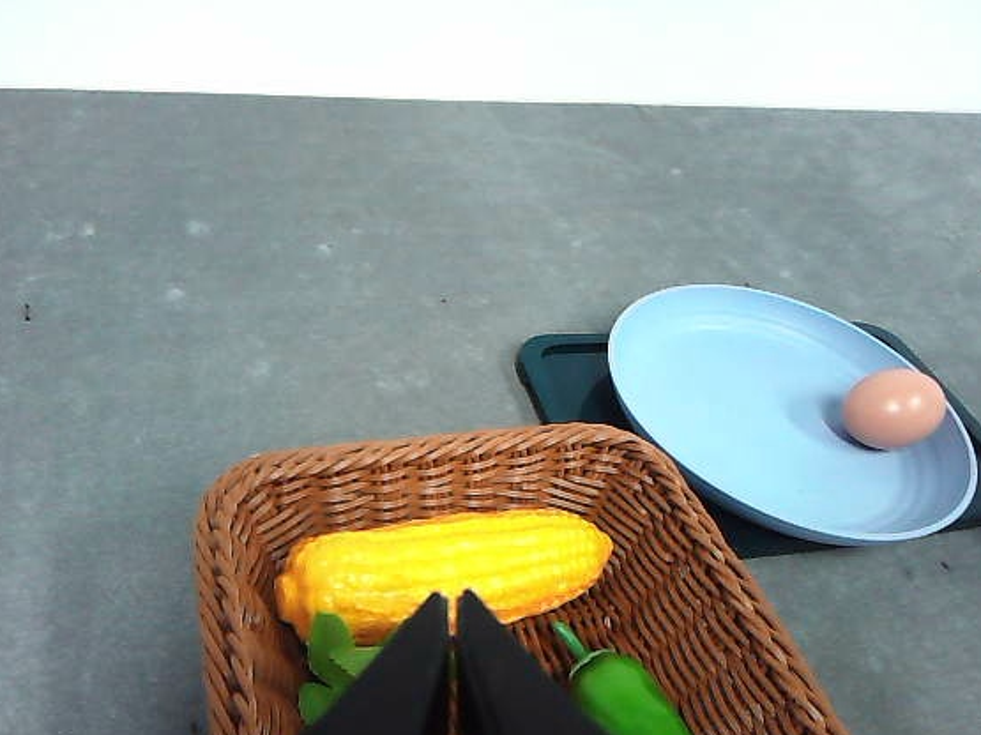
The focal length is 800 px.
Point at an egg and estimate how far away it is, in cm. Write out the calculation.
Position in the image: (897, 405)
Opposite edges: (883, 372), (904, 445)
Span in the image = √((904 − 883)² + (445 − 372)²) = 76 px
Actual span ≈ 4.2 cm
Distance = focal length × actual span / span in the image = 800 × 4.2 / 76 = 44.2 cm
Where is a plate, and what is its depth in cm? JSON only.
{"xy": [732, 375], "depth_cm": 49.6}
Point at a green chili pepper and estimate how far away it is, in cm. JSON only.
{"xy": [619, 693], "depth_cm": 28.7}
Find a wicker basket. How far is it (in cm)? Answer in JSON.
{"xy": [677, 603], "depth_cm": 32.3}
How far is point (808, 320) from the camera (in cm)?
52.5
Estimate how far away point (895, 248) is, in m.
0.671
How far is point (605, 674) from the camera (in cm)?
29.2
